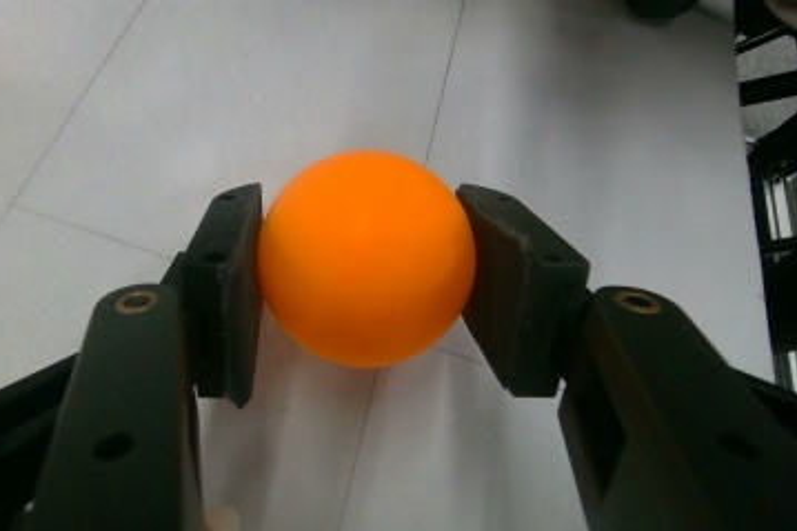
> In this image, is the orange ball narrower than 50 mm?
yes
